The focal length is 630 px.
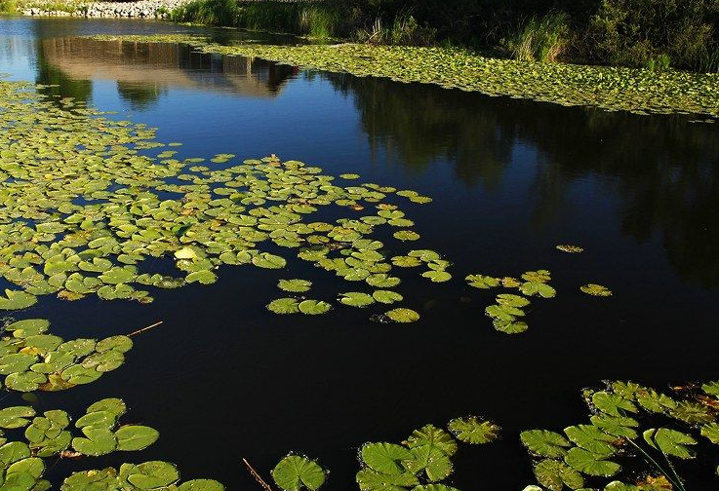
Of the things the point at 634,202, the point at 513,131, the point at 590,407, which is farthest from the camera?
the point at 513,131

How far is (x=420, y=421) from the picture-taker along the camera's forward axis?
270cm

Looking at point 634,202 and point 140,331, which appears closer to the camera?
point 140,331

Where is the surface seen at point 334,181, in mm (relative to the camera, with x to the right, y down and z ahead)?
(-232, -585, 5736)

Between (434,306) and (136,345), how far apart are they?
63.5 inches

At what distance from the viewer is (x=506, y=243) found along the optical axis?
4595 mm

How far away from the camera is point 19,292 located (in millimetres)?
3402

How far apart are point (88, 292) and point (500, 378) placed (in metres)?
2.25

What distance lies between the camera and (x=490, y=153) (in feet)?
23.2

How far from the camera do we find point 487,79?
11689 millimetres

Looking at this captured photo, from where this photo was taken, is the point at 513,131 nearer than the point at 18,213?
No

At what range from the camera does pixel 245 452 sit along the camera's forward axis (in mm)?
2457

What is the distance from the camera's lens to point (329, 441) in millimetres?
2545

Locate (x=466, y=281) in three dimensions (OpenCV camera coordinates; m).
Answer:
(0.65, 0.21, 3.93)

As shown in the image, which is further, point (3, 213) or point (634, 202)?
point (634, 202)

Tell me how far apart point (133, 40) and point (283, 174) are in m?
16.1

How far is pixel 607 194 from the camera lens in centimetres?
590

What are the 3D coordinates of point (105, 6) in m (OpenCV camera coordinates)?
(-13.77, -13.00, 33.11)

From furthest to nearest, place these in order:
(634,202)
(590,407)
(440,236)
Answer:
1. (634,202)
2. (440,236)
3. (590,407)

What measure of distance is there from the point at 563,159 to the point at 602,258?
2.80m

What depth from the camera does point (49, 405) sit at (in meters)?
2.59

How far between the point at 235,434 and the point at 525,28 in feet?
46.2

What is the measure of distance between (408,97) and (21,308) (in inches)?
310
